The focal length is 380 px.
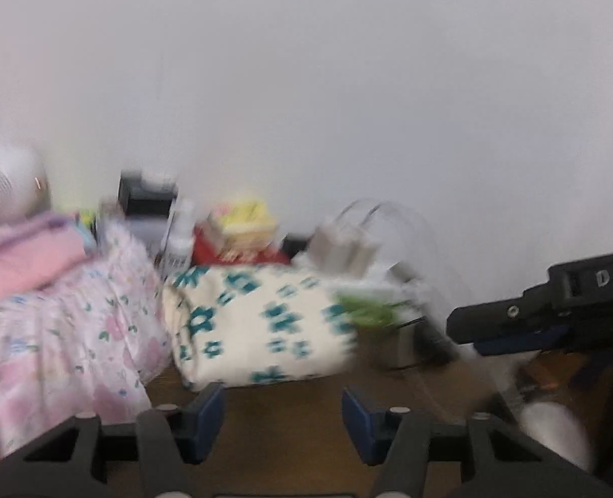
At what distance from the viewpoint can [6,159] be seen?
26.4 cm

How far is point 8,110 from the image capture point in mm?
286

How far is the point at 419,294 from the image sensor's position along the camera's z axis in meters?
0.50

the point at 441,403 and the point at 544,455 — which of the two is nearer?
the point at 544,455

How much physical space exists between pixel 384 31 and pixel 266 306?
0.39 m

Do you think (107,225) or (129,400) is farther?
(107,225)

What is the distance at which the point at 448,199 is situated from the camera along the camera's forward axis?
632 mm

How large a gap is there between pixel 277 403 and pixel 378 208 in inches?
14.68

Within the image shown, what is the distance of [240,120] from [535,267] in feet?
2.92

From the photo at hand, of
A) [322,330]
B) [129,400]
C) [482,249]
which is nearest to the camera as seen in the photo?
[129,400]

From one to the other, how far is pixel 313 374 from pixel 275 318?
60 mm

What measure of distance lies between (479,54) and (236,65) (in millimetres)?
391

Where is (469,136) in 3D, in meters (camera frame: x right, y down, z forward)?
(0.279, -0.200, 0.580)

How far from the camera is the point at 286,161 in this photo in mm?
475

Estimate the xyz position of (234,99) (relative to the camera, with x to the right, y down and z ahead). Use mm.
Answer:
(-81, -177, 405)

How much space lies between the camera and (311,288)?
330 millimetres

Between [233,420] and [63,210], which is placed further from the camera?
[63,210]

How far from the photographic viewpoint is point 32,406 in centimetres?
15.6

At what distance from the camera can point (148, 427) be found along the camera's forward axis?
8.5 cm

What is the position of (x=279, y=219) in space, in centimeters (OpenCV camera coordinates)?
(-3.7, -4.1, 51.2)

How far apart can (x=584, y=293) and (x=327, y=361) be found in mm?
208

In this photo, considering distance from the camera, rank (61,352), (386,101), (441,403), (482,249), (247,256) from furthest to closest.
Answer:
(482,249), (386,101), (247,256), (441,403), (61,352)

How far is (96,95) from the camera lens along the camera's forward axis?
332 mm
